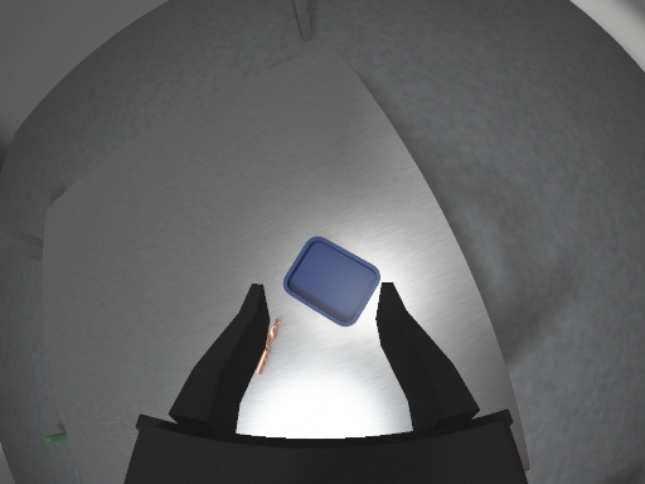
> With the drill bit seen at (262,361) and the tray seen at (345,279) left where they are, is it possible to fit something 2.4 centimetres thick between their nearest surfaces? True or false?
True
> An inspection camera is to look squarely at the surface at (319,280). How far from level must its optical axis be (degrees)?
90
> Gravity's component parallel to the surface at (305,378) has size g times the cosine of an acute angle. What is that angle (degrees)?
90
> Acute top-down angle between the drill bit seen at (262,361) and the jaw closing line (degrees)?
68
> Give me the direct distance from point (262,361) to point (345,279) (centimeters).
17.6
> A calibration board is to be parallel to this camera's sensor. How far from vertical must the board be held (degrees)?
72
